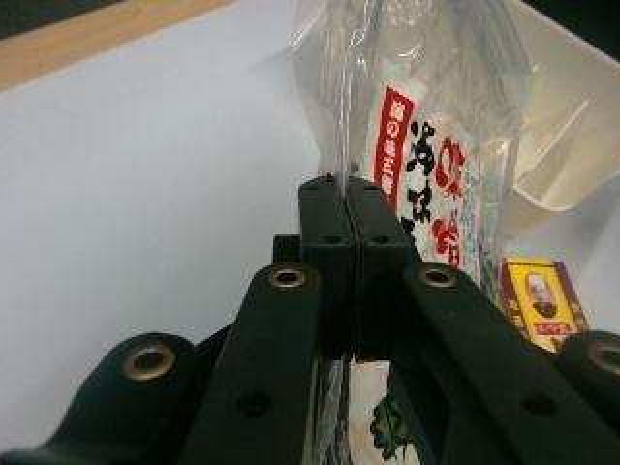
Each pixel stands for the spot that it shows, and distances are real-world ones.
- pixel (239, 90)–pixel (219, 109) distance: 30mm
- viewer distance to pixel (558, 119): 363mm
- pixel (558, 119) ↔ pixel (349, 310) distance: 363mm
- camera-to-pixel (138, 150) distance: 295mm
